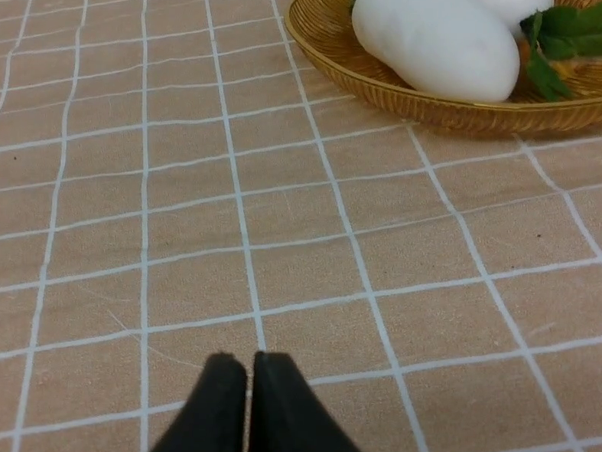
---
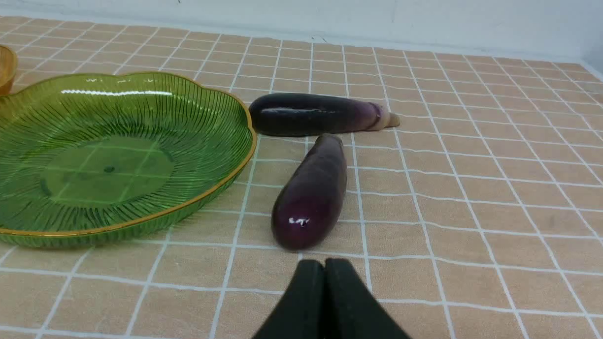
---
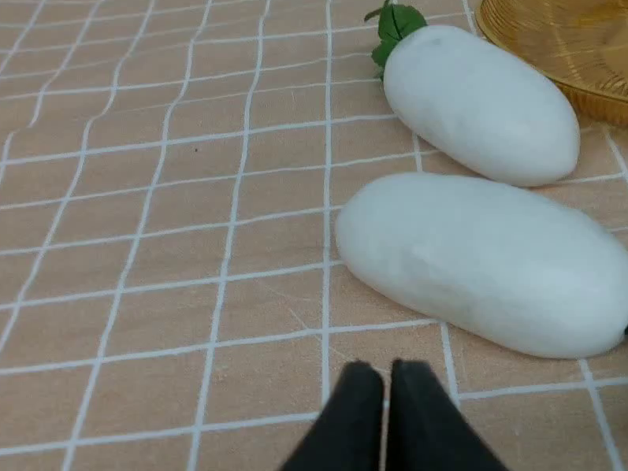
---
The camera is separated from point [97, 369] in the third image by 30.2 cm.
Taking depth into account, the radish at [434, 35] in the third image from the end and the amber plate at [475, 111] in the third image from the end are 4.9 cm apart.
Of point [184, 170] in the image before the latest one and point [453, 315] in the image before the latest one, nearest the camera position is point [453, 315] in the image before the latest one.
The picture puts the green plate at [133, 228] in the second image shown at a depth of 26.2 cm.
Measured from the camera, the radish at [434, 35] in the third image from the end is 36.1 cm away.
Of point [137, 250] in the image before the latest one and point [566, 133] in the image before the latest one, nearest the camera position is point [137, 250] in the image before the latest one.
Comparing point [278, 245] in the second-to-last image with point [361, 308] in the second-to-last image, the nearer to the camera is point [361, 308] in the second-to-last image.
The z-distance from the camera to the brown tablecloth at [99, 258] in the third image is 35.5 cm.
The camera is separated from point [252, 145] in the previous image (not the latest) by 33.1 cm.
